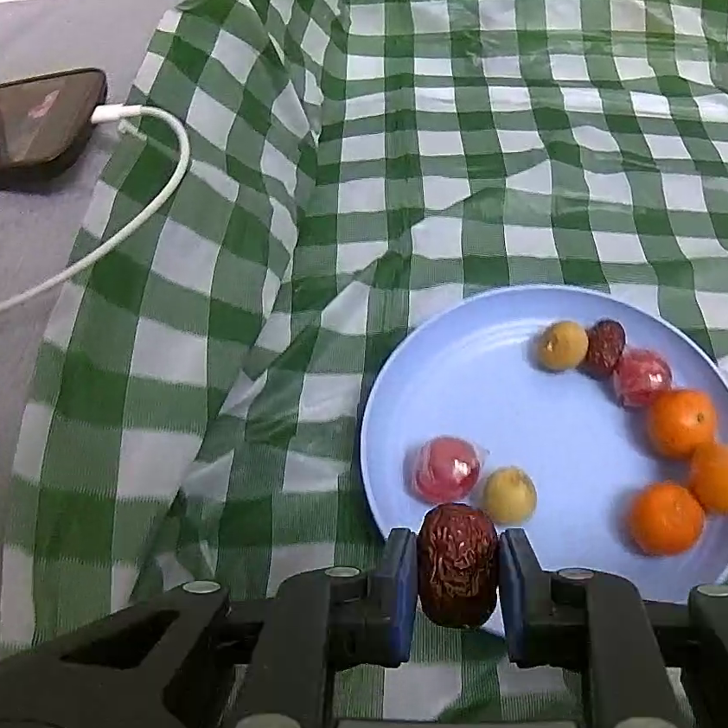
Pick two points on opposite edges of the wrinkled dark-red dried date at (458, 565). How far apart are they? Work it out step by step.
Actual span ≈ 2.8 cm
Edge pixels: (458, 503), (458, 628)
Span in the image = 628 - 503 = 125 px
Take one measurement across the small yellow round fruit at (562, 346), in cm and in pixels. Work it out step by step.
Actual span ≈ 2.9 cm
Edge pixels: (535, 346), (588, 346)
Span in the image = 588 - 535 = 53 px
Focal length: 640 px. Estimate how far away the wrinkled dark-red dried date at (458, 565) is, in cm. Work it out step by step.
Distance from the camera = focal length × actual span / span in the image = 640 × 2.8 / 125 = 14.3 cm
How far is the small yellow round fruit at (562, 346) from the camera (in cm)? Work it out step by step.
Distance from the camera = focal length × actual span / span in the image = 640 × 2.9 / 53 = 35.0 cm
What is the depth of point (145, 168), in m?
0.27
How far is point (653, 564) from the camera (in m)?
0.29
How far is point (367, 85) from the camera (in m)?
0.50
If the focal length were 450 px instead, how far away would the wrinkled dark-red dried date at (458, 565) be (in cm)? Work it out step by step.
Distance from the camera = focal length × actual span / span in the image = 450 × 2.8 / 125 = 10.1 cm
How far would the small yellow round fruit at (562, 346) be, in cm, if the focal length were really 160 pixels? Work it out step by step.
Distance from the camera = focal length × actual span / span in the image = 160 × 2.9 / 53 = 8.8 cm
